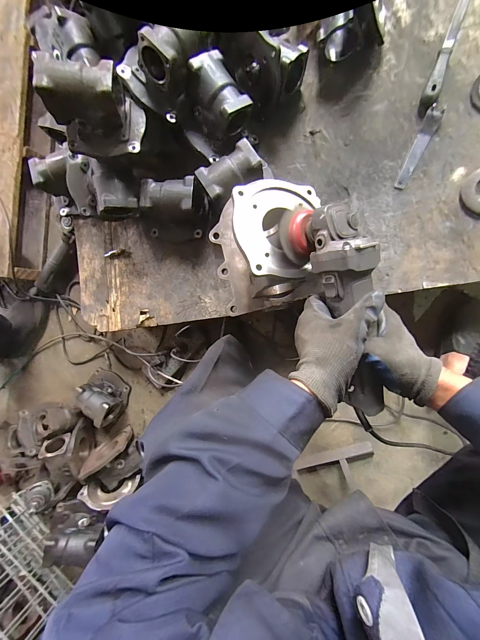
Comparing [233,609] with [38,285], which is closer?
[233,609]

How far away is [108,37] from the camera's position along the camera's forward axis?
57.0cm

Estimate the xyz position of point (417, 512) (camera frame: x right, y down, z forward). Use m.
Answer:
(0.266, 0.289, 0.405)

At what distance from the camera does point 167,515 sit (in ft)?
0.746

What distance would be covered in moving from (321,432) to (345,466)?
0.101m

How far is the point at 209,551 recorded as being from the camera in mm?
234

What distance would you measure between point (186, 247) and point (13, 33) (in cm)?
89.6

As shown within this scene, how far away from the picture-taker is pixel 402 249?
1.875 ft

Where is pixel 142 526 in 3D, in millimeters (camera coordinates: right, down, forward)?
(-80, 169, 221)

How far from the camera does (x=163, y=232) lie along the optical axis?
67.1cm

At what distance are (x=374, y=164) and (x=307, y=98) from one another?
221mm

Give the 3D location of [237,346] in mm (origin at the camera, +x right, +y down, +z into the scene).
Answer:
(-5, 64, 662)

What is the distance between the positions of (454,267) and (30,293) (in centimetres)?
116.5

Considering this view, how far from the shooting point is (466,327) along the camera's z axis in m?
0.653

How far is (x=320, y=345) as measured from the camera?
0.295 m

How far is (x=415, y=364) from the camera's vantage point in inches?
12.15

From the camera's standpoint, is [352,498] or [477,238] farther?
[477,238]

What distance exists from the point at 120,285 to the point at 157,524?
610 mm

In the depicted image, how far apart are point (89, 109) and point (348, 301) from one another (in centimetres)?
56.0

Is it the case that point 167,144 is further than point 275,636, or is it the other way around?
point 167,144

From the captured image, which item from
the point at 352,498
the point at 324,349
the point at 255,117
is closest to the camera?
the point at 324,349

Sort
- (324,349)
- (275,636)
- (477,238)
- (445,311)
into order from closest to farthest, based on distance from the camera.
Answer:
(275,636), (324,349), (477,238), (445,311)

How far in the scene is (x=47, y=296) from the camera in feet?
2.881
